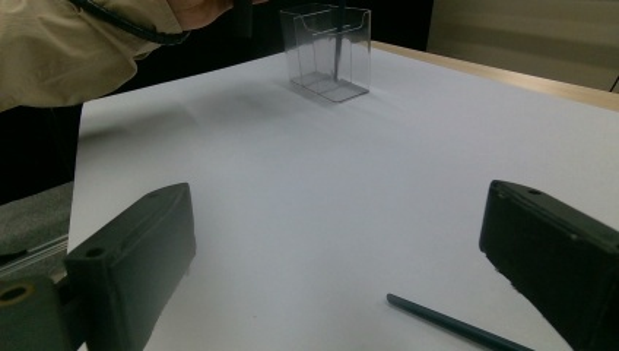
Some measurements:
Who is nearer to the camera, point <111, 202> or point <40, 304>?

point <40, 304>

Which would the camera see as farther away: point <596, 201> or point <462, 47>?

point <462, 47>

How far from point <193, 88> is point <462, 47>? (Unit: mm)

about 1259 millimeters

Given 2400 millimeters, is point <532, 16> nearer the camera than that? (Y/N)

Y

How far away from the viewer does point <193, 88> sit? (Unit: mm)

about 519 millimeters

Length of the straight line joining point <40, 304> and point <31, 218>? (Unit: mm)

about 1835 millimeters

